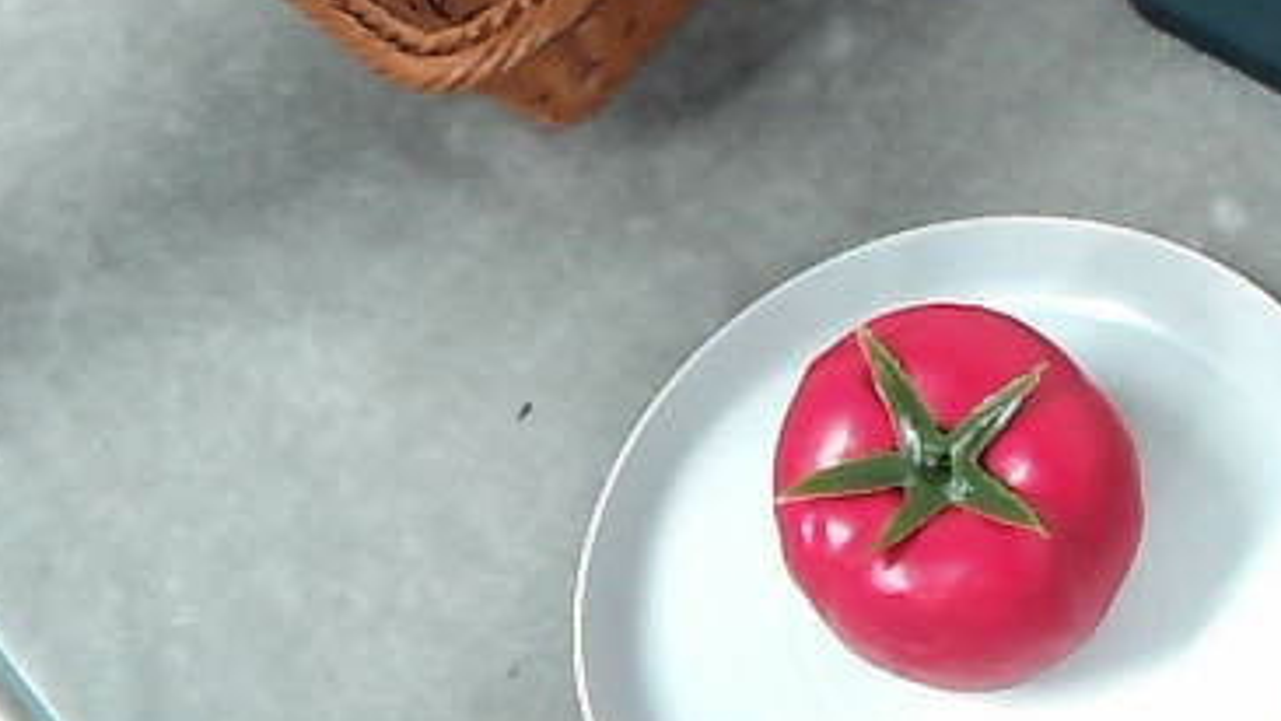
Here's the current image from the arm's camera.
<question>will need to grip the tomato seen at (957, 474), how wide is it</question>
<answer>7 centimeters.</answer>
